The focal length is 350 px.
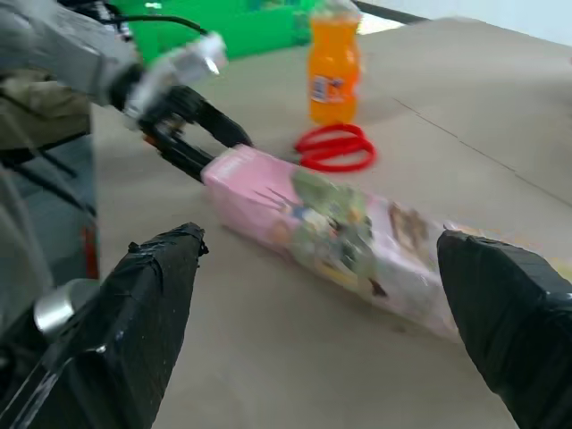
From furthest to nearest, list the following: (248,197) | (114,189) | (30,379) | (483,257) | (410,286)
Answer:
(114,189) > (248,197) > (410,286) > (483,257) > (30,379)

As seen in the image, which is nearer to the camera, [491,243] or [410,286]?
[491,243]

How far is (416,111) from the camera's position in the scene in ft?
1.40

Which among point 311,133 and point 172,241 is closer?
point 172,241

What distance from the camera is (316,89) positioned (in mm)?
386

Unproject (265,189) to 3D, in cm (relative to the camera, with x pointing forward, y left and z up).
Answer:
(25.7, 1.2, 1.9)

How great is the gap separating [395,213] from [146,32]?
50.0cm

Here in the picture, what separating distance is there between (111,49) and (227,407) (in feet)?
0.92

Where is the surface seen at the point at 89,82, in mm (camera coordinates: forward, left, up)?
(294, 163, 112)

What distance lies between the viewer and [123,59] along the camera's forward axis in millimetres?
293

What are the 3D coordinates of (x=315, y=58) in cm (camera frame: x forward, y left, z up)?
(37.5, -3.5, 16.8)

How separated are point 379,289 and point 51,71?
12.21 inches

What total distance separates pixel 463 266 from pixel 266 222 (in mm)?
173

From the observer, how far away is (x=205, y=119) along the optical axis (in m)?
0.33

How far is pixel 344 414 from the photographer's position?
179mm

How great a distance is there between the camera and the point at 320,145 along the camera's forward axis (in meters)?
0.37

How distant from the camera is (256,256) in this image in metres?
0.27

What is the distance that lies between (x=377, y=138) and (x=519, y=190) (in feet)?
0.47

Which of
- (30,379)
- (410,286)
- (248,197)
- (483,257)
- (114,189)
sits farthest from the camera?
(114,189)

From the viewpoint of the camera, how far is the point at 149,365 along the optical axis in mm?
67

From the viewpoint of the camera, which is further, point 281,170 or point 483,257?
point 281,170

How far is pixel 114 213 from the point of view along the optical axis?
1.043 ft
